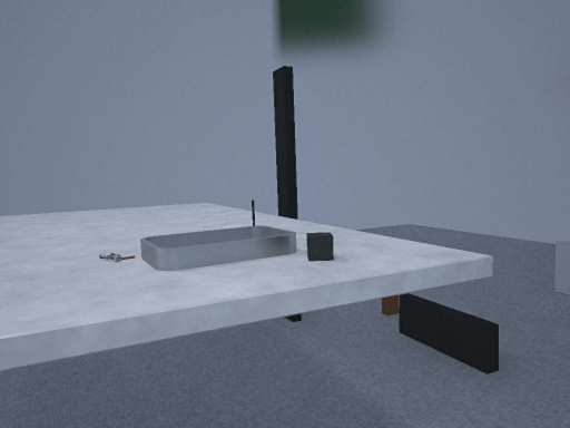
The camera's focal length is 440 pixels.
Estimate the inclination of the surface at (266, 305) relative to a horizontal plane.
90 degrees
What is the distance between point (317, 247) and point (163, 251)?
20.9 cm
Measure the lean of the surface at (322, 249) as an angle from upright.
0 degrees
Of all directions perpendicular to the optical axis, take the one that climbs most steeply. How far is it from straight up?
6 degrees
